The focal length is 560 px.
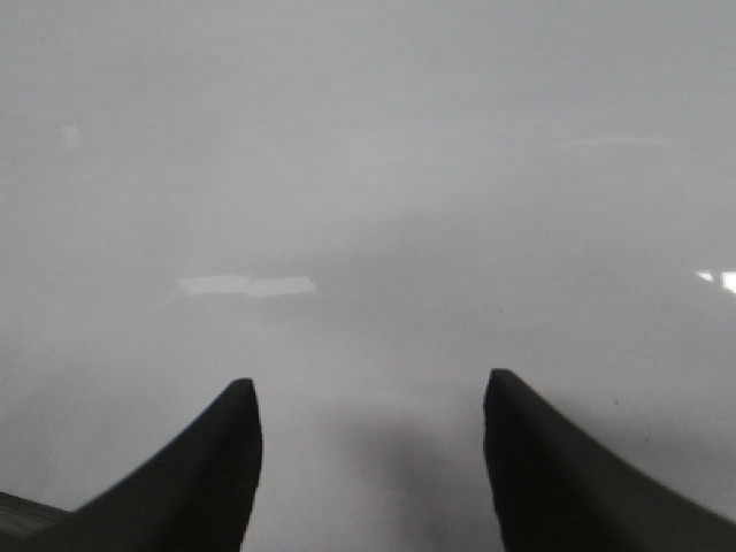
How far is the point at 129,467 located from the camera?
0.25 meters

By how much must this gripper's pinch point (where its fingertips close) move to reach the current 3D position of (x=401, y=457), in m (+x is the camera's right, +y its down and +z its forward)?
(0.010, 0.038, 0.086)

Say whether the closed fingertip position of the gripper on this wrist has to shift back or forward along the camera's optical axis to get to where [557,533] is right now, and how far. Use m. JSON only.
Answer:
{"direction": "back", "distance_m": 0.037}

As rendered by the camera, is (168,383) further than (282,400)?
Yes

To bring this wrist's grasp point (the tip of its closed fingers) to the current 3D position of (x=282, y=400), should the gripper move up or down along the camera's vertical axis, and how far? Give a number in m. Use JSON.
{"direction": "down", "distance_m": 0.024}

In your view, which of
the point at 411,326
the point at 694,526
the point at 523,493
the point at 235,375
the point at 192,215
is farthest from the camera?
the point at 192,215

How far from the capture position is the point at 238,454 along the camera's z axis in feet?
0.32

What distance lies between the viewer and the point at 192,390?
24.9 centimetres

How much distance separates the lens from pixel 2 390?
28.1 centimetres

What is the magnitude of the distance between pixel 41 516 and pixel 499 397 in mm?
259

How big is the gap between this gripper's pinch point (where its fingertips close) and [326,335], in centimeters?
11.1

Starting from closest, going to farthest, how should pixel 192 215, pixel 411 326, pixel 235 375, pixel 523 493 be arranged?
pixel 523 493 < pixel 411 326 < pixel 235 375 < pixel 192 215

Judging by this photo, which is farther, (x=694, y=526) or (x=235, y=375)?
(x=235, y=375)

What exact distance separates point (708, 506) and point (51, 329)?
0.958 feet

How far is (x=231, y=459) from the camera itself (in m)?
0.09

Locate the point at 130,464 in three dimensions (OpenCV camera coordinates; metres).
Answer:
(-0.108, 0.089, 0.252)

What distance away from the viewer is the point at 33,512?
0.27m

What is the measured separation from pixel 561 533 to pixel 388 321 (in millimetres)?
141

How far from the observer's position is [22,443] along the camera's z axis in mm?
269

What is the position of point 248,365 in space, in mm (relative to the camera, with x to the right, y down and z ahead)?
(-53, 43, 240)

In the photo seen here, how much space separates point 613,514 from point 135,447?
231 millimetres

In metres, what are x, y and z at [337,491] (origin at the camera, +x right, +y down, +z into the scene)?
(-0.013, 0.085, 0.212)

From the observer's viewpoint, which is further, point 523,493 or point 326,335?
point 326,335

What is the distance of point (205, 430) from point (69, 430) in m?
0.21

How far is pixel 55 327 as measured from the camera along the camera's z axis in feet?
0.94

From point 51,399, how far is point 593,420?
243 mm

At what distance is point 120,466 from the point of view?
0.25 metres
